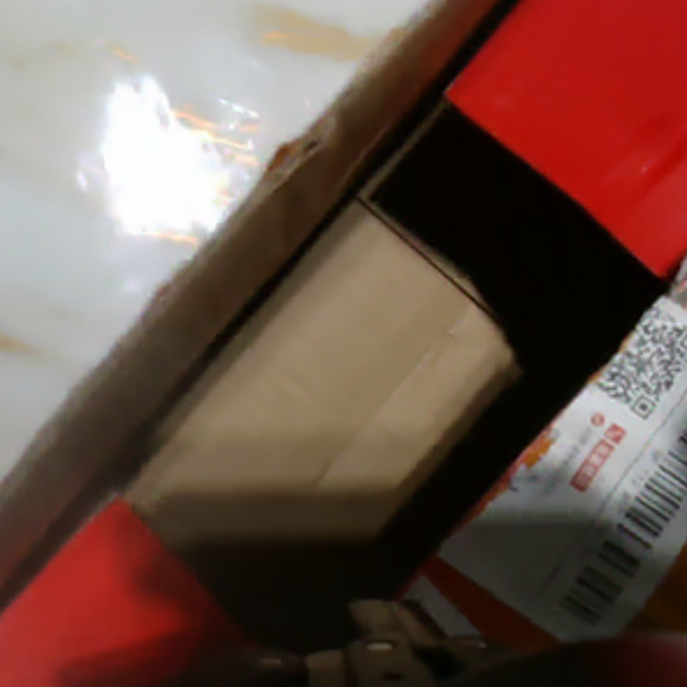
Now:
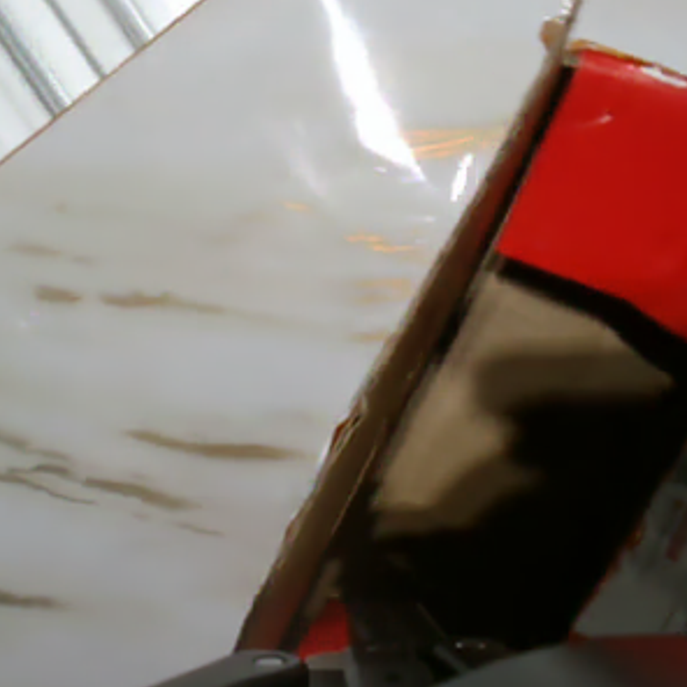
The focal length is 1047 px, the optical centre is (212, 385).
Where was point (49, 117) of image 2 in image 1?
out of view
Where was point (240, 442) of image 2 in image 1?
out of view
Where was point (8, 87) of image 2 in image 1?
out of view
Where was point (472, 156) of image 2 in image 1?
[337, 61]
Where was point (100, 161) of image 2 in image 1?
out of view
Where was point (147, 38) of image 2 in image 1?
out of view
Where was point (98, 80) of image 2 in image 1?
out of view
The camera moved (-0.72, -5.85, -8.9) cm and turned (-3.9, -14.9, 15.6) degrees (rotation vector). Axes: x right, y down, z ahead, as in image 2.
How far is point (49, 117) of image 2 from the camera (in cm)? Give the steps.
In image 1: out of view, so can't triangulate
Depth ≈ 43.7 cm
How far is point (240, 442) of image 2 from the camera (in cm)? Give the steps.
In image 1: out of view, so can't triangulate
Depth ≈ 44.0 cm
